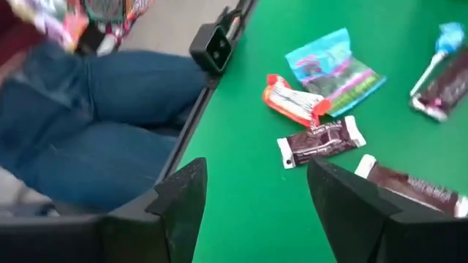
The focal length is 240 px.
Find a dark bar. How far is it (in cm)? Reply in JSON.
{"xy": [322, 142], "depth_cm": 22.6}
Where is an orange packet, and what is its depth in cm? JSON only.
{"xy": [292, 103], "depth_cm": 24.4}
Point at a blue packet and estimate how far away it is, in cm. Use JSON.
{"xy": [333, 66], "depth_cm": 25.5}
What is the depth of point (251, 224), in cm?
23.2
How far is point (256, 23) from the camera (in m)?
0.34
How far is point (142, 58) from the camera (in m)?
0.60
